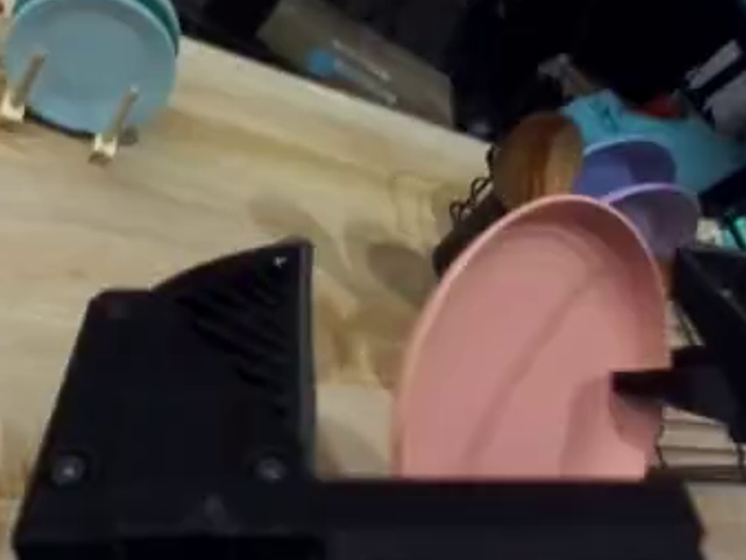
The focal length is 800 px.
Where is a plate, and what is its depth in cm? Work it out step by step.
Location: (100, 40)
Edges: (3, 59), (173, 59)
Apparent size = 173 - 3 = 170 px
True size ~ 11.3 cm
Distance = focal length * true size / apparent size = 800 * 11.3 / 170 = 53.2 cm
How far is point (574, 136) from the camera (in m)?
0.56
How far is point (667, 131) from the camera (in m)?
2.33
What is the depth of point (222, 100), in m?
0.71
